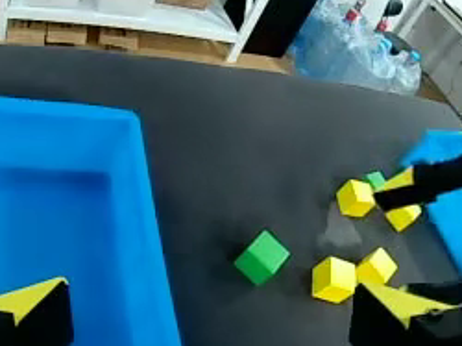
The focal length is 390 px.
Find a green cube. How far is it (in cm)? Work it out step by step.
Location: (263, 256)
Opposite edges: (245, 275), (277, 242)
Apparent size = √((277 − 245)² + (275 − 242)²) = 46 px
Physical size ≈ 3.9 cm
Distance = focal length × physical size ÷ apparent size = 390 × 3.9 ÷ 46 = 33.1 cm
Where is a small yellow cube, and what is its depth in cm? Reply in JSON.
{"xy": [353, 198], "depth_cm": 40.8}
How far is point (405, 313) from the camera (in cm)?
7.7
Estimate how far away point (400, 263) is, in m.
0.404
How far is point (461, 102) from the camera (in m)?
2.582
